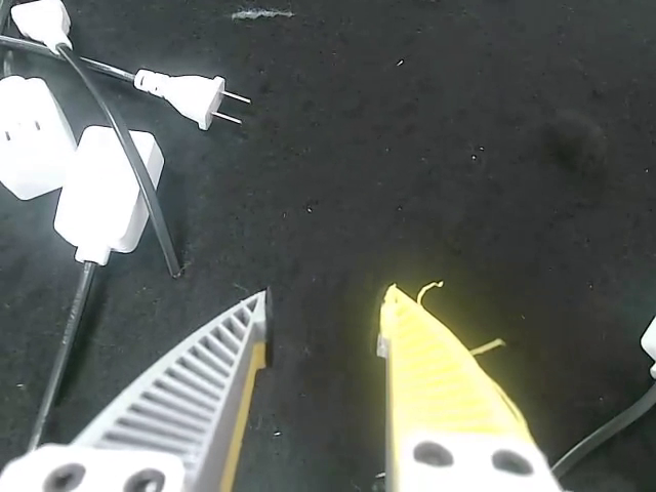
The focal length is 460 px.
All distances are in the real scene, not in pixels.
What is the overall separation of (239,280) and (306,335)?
3.6cm

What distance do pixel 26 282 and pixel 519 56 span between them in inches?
10.17

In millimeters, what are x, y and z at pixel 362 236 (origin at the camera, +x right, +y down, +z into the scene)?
(20, -2, 203)

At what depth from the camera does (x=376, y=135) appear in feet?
0.73

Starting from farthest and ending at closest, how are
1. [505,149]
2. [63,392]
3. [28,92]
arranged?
[505,149] → [28,92] → [63,392]

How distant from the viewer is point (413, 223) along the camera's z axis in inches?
8.13

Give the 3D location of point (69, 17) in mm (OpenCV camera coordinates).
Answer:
(-125, -113, 237)

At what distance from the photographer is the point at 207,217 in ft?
0.66

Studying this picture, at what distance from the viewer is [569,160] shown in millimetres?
225

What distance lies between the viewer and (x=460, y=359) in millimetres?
94

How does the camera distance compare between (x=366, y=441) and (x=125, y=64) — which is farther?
(x=125, y=64)

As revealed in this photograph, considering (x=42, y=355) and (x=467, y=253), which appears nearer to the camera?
(x=42, y=355)

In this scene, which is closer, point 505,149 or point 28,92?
point 28,92

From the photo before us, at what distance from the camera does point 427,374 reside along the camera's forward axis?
94mm

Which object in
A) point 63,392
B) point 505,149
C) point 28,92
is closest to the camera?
point 63,392

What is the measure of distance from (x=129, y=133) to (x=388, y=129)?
0.12 meters

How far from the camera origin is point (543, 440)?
0.575ft

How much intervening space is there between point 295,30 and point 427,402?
21.4cm

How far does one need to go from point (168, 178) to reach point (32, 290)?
6.9 cm

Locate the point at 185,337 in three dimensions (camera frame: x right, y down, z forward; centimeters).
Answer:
(-5.0, 3.8, 18.1)

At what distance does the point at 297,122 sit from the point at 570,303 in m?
0.14

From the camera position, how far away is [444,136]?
0.23 m

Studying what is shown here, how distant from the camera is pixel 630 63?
9.99 inches
